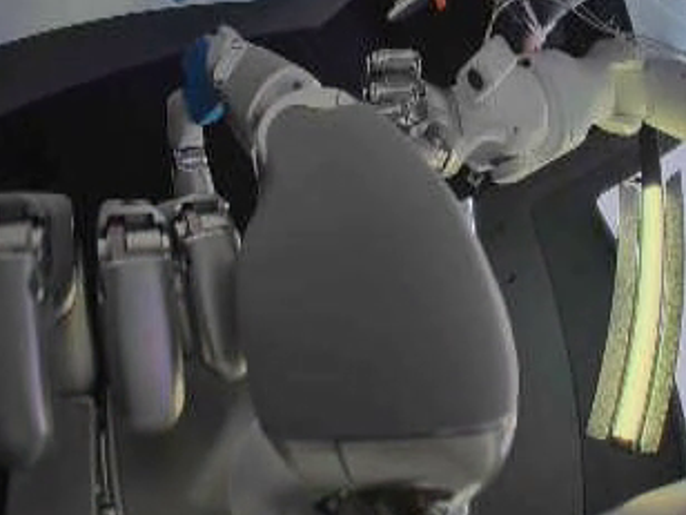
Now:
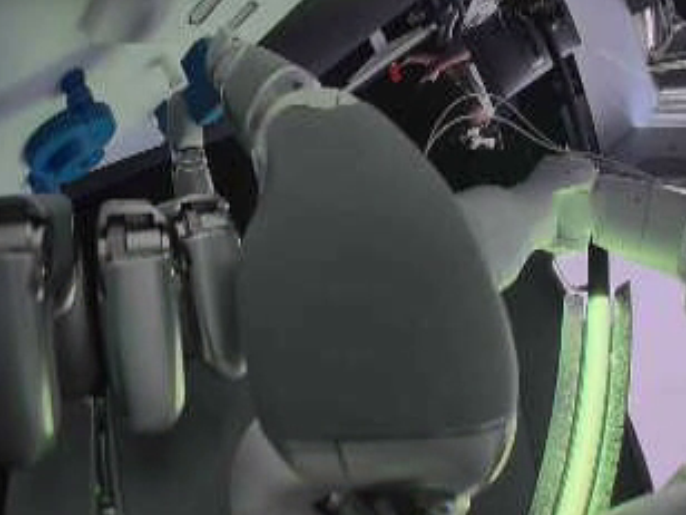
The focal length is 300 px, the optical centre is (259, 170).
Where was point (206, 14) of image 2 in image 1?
out of view
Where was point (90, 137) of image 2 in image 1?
out of view
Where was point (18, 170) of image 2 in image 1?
out of view
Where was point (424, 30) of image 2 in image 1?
out of view
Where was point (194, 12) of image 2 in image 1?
out of view
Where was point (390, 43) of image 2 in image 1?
out of view
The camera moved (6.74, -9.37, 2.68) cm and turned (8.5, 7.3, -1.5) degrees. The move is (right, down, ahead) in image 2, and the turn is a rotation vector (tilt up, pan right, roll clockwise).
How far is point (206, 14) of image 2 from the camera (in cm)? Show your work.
In image 1: out of view, so can't triangulate
Estimated depth ≈ 15.2 cm
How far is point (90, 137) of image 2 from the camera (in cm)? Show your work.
In image 1: out of view, so can't triangulate
Estimated depth ≈ 16.4 cm
